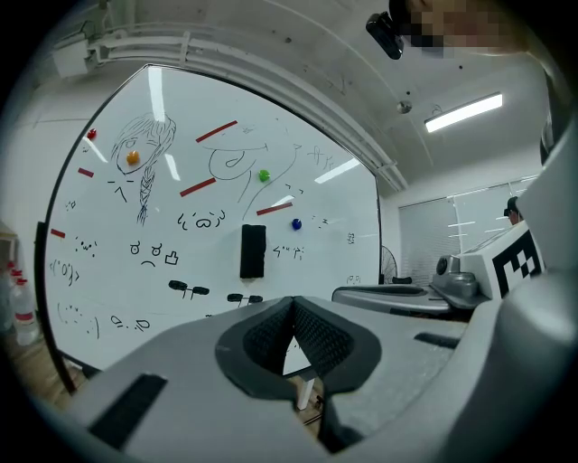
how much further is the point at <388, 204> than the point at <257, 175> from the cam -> 2166 millimetres.
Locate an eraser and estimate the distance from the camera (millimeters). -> <253, 251>, 270 millimetres
